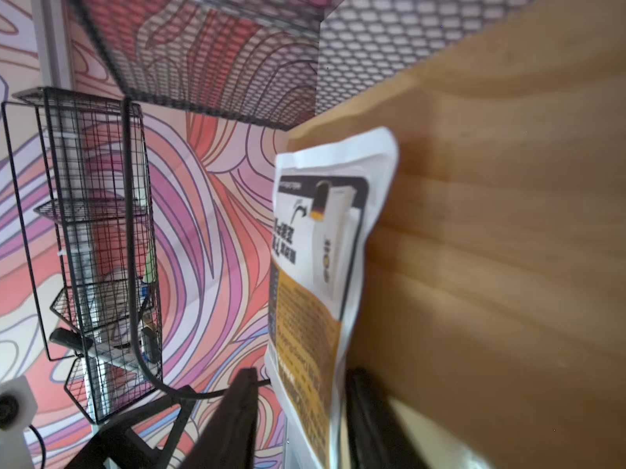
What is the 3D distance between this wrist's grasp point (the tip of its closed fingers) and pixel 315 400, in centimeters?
0.5

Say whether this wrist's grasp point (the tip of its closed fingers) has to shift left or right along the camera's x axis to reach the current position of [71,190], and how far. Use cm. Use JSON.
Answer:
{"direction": "left", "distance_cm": 33.9}

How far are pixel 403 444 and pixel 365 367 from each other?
0.093 ft

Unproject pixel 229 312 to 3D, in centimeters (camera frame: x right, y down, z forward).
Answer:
(-18.0, 15.5, 55.9)

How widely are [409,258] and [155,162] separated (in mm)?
489

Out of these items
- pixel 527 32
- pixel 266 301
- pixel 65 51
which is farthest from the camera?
pixel 266 301

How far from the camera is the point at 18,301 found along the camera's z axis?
15.53 inches

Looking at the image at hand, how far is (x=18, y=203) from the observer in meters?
0.37

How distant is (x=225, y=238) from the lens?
0.52 meters

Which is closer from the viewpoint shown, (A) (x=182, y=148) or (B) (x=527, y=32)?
(B) (x=527, y=32)

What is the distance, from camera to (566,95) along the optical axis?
0.145 ft

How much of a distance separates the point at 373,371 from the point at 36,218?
52.4 centimetres

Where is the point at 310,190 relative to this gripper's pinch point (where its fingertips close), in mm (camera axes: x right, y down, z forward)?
(0, -66, 5)

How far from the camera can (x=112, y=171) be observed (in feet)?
1.32

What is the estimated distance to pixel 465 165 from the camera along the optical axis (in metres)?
0.06

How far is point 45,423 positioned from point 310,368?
2.085 ft

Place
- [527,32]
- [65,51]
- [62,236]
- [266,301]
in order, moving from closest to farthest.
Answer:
[527,32]
[65,51]
[62,236]
[266,301]

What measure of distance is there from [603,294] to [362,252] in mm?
44

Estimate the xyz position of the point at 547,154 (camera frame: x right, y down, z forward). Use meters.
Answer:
(0.041, -0.013, 0.047)

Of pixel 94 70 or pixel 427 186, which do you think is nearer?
pixel 427 186

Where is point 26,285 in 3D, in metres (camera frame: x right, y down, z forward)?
(-0.439, 0.073, 0.394)

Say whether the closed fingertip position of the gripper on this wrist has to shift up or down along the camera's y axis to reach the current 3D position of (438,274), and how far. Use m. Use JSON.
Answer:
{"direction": "up", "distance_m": 0.041}

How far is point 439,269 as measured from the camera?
0.07 meters

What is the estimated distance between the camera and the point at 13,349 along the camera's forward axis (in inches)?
15.93

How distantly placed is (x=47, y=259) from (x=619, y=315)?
1.893 ft

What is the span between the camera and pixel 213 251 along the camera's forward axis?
1.703ft

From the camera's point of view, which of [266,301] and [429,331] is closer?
[429,331]
